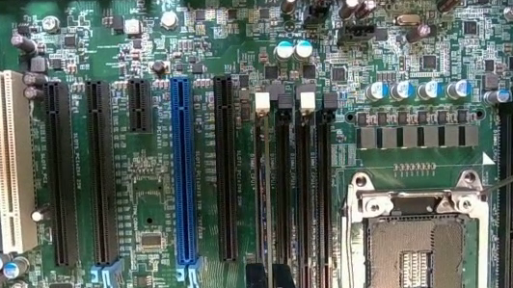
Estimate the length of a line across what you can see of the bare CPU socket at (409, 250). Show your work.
Real size ≈ 7.7 cm
Endpoints: (343, 249), (488, 253)
Size in pixels = √((488 - 343)² + (253 - 249)²) = 145 px
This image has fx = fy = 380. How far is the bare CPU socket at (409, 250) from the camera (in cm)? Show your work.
Depth = focal length · real size / size in pixels = 380 · 7.7 / 145 = 20.2 cm
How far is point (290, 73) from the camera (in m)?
0.188
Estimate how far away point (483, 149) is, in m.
0.192
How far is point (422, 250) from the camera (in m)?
0.194
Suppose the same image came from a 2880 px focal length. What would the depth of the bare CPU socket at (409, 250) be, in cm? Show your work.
Depth = focal length · real size / size in pixels = 2880 · 7.7 / 145 = 152.9 cm
